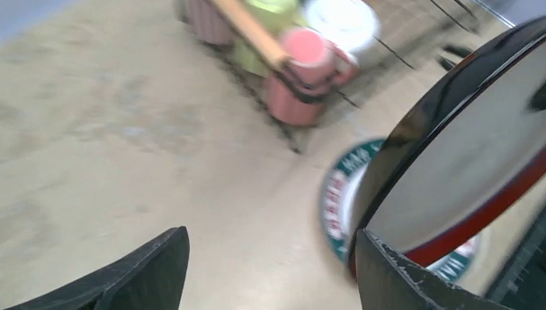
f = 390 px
how far away is the spot at pixel <486, 259> from the spot at pixel <23, 184>
Answer in cm. around 58.3cm
Using depth, how far is the spot at pixel <106, 74> from the spot at pixel <523, 260>, in cm? around 61.0cm
Let me know the depth of the spot at pixel <27, 153>. Answer in cm. around 49.7cm
Please tell me the depth of the spot at pixel <486, 259> as seen from the camera. Answer in cm. around 47.6cm
